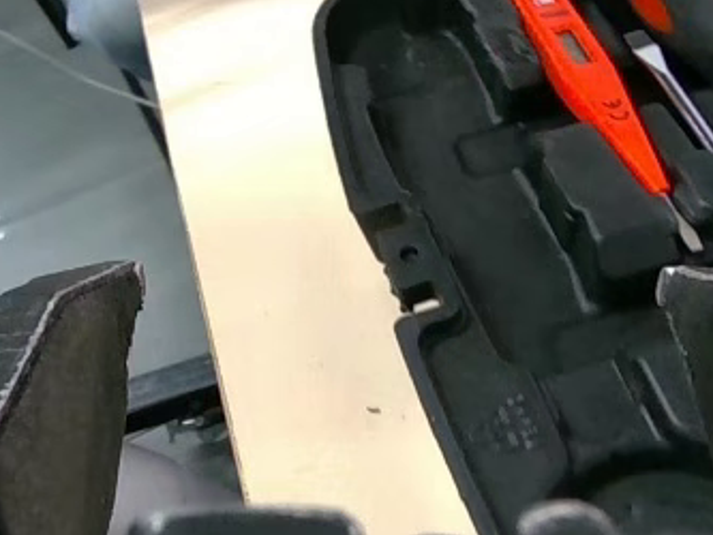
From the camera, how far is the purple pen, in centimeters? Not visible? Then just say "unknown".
unknown
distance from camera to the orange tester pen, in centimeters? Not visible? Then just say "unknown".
25.4
